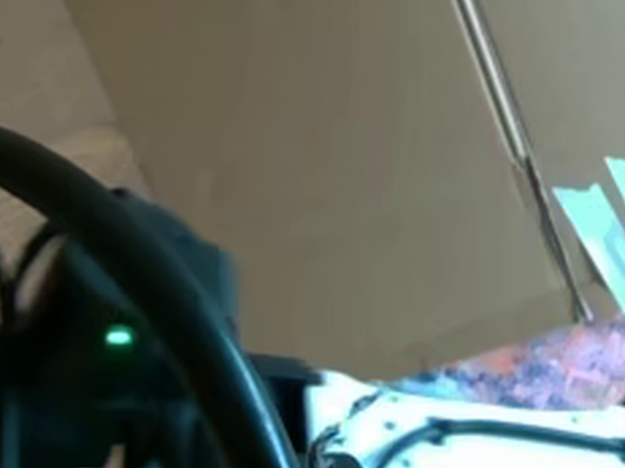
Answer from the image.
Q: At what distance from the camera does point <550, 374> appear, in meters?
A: 1.128 metres
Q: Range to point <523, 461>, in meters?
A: 0.424 metres
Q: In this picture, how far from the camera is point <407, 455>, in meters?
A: 0.404 metres
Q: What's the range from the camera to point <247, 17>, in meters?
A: 1.013 metres
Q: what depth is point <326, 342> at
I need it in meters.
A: 1.126 metres
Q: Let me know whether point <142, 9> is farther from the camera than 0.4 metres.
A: Yes
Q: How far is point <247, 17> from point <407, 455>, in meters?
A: 0.714 metres
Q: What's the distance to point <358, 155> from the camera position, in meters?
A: 1.050 metres
